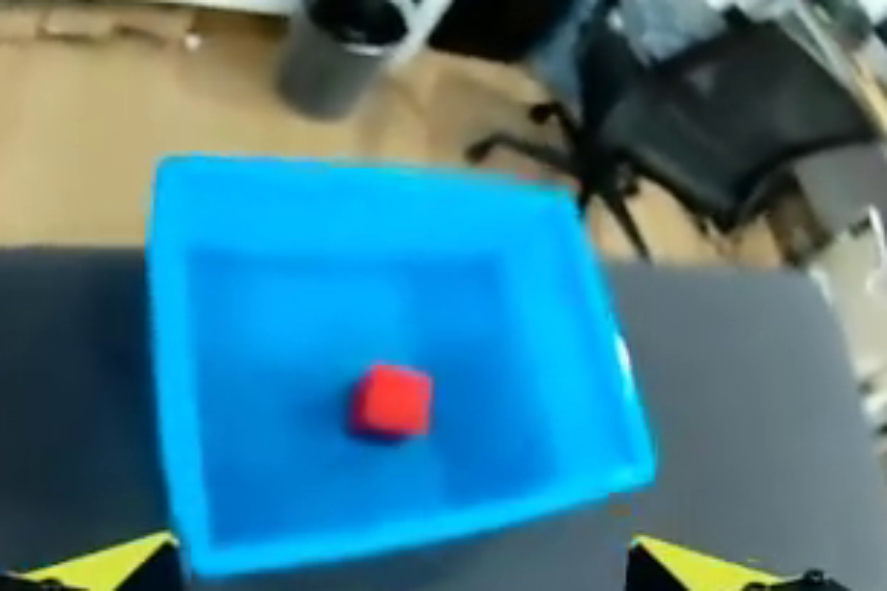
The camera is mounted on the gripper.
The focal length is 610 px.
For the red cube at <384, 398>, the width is 3.7 cm.
